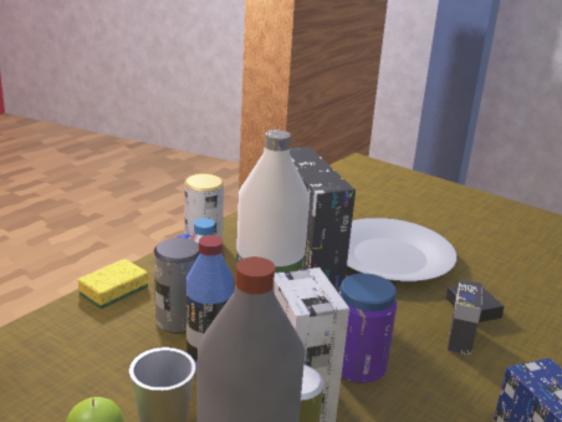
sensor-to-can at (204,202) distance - 1106 mm.
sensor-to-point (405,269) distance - 1133 mm.
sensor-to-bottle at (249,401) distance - 515 mm.
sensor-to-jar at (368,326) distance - 824 mm.
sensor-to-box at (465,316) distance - 913 mm.
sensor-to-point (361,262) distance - 1146 mm.
